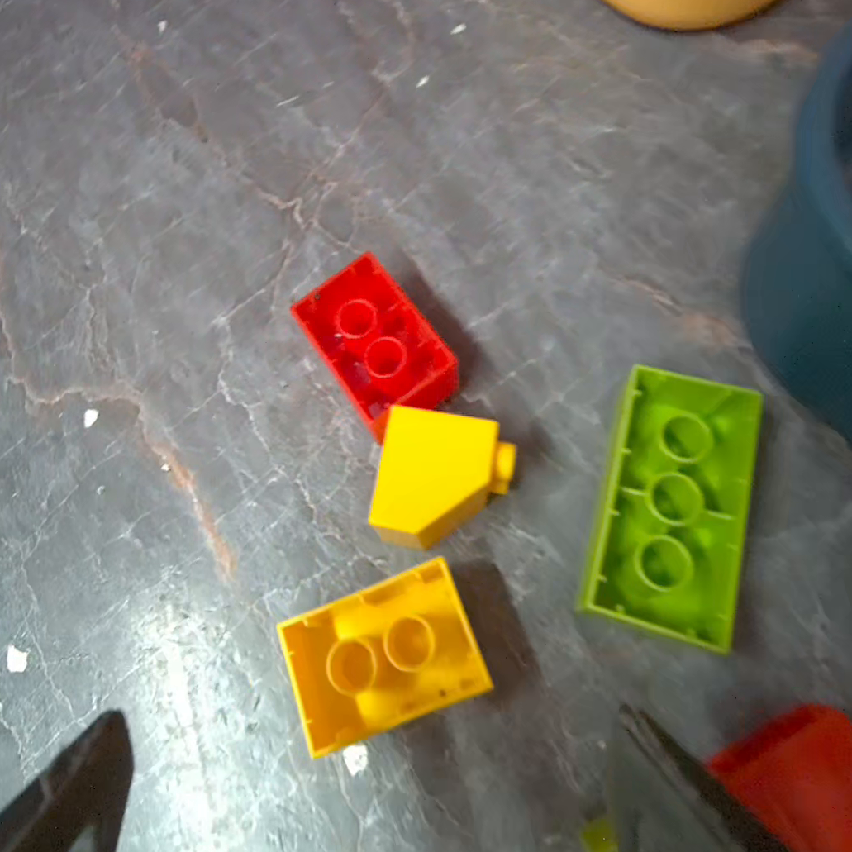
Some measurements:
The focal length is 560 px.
The alignment correction needed for the red lego located at (381, 347) in the end effector's frame is 1 centimeter to the right and 3 centimeters up.
The side of the gripper that the green lego located at (662, 574) is on is the right.
